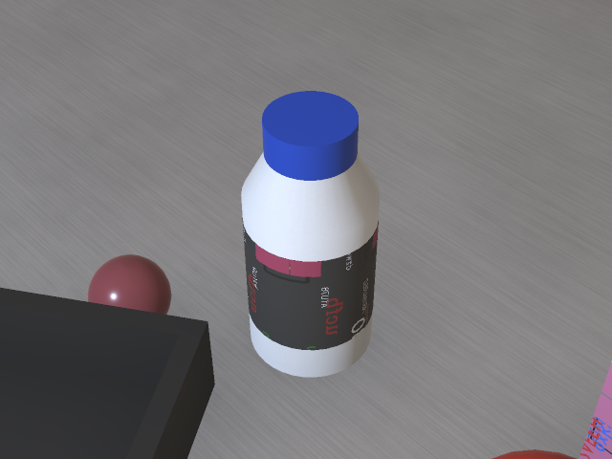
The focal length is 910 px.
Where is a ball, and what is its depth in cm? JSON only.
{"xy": [131, 285], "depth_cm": 32.6}
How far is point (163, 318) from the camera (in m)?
0.31
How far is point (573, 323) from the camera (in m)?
0.35
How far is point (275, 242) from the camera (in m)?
0.29
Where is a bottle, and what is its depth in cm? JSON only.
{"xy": [310, 237], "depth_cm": 28.5}
